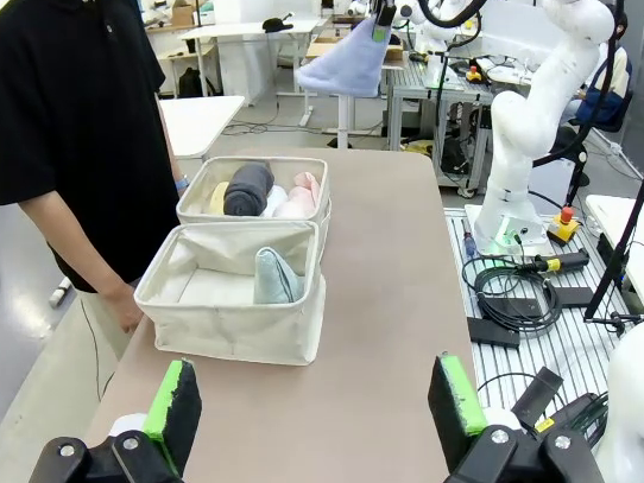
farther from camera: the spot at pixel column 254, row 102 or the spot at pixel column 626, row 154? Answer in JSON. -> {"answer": "spot at pixel column 254, row 102"}
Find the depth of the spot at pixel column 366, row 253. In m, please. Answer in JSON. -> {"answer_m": 0.89}
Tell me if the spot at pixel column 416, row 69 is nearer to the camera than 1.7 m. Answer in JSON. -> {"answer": false}
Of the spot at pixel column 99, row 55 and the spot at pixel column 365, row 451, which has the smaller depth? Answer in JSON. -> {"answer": "spot at pixel column 365, row 451"}
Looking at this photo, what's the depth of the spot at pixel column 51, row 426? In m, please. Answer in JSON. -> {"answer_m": 1.41}
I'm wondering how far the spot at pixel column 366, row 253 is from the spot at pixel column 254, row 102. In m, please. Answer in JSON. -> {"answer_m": 4.18}
